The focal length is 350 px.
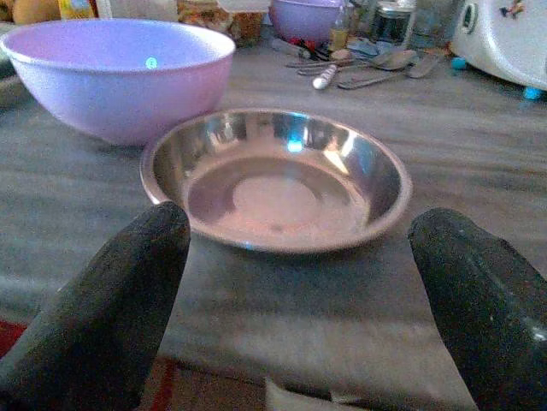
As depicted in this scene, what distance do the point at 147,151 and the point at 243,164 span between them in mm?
58

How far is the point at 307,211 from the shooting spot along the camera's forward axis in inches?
7.41

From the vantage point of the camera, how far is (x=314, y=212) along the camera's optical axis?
18.8 centimetres

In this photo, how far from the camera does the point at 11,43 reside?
214 millimetres

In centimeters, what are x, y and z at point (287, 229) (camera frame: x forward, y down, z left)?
(17.4, 1.4, -0.6)

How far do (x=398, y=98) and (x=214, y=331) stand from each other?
1.084ft

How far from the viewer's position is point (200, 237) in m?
0.164

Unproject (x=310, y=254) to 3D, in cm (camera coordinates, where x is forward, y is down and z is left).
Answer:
(16.3, 2.5, -1.7)

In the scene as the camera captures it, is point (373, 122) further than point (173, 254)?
Yes

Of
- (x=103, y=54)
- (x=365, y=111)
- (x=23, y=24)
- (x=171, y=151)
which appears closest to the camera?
(x=171, y=151)

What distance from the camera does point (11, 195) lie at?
18.1 cm

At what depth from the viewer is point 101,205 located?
0.585 feet

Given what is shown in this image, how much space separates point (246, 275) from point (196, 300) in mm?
24

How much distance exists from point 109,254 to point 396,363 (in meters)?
0.105

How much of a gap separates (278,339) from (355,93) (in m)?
0.312

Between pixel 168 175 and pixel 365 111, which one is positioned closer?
pixel 168 175

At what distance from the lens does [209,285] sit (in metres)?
0.142

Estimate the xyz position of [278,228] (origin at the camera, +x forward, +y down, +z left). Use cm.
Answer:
(17.4, 1.3, -0.2)

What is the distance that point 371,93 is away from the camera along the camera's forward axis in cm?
37.9

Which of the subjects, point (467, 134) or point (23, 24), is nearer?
point (467, 134)

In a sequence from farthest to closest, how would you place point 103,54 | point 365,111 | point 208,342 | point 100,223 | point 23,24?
point 23,24 > point 365,111 > point 103,54 > point 100,223 > point 208,342

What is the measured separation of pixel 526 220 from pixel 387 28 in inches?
18.19

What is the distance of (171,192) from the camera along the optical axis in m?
0.183
